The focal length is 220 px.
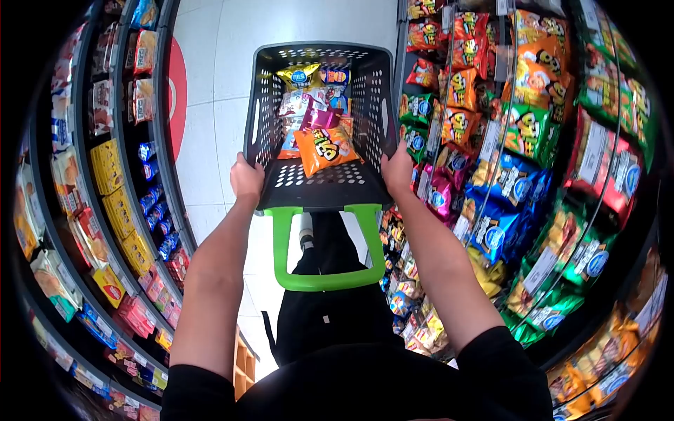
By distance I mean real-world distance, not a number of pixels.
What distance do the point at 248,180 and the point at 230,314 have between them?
322 mm

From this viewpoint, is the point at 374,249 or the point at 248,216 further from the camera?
the point at 374,249

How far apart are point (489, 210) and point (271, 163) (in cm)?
68.7

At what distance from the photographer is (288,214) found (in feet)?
1.690

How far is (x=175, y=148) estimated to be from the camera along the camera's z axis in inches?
36.01

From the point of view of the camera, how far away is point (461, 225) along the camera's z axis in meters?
0.547

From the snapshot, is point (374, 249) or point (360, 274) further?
point (374, 249)

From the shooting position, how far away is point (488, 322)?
0.650 ft

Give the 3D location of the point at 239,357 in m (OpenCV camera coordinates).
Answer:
(-1.018, 1.347, 1.582)

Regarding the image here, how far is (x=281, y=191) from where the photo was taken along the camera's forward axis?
0.621 meters

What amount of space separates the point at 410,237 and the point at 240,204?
0.343 metres

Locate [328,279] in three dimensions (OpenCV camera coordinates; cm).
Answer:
(-3.3, 11.9, 40.7)

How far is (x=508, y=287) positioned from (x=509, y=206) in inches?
7.85

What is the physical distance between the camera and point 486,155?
44.5 cm

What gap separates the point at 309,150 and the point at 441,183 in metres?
0.467

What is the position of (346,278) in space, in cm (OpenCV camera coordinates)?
(0.3, 11.8, 41.0)

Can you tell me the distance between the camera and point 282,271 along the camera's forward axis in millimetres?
407

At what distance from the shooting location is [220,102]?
2.780 ft

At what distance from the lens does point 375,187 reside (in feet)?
2.220

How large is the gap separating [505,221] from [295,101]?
2.623 feet
